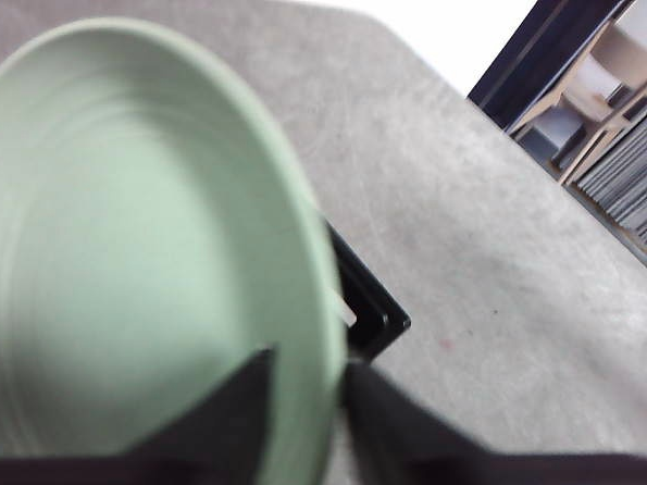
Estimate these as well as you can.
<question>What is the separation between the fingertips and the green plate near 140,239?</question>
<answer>around 77 millimetres</answer>
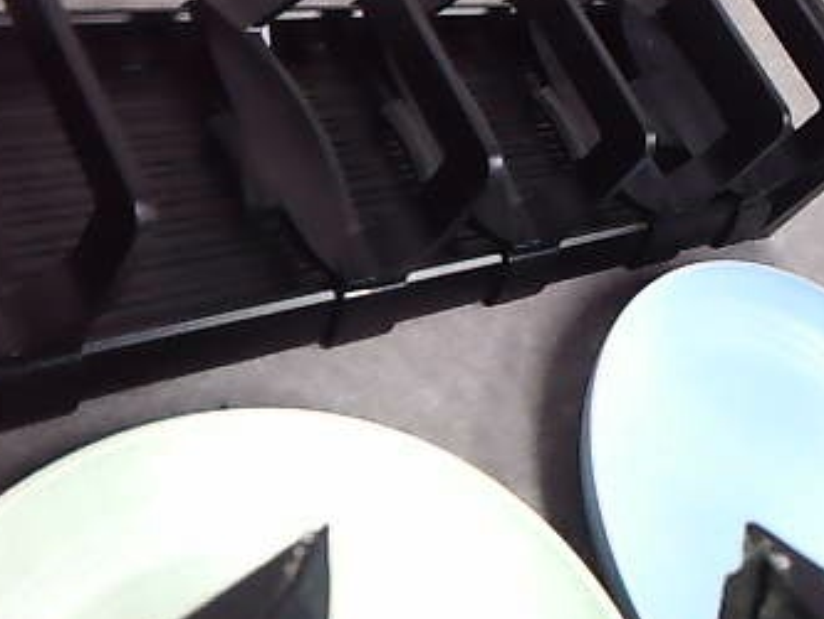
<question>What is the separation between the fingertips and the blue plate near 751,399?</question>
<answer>around 307 millimetres</answer>
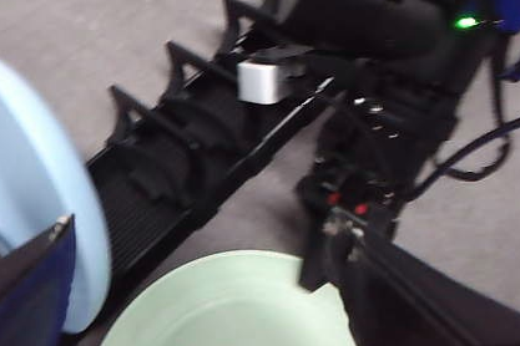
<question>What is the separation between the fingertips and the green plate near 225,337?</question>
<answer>around 286 millimetres</answer>
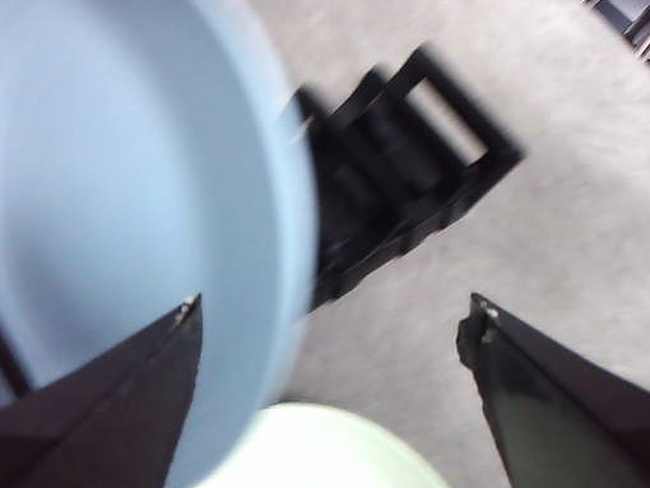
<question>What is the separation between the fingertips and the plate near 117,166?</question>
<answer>around 141 millimetres</answer>
